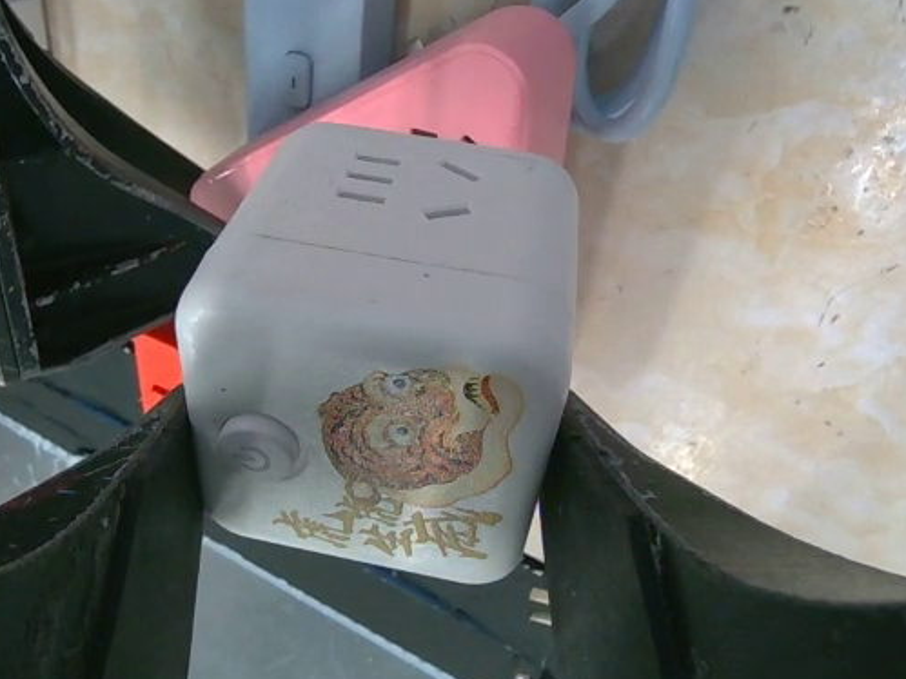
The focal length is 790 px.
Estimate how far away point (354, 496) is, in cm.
12.1
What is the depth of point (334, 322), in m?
0.10
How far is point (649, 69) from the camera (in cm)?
20.8
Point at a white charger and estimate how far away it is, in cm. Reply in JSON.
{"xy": [376, 305], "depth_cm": 10.6}
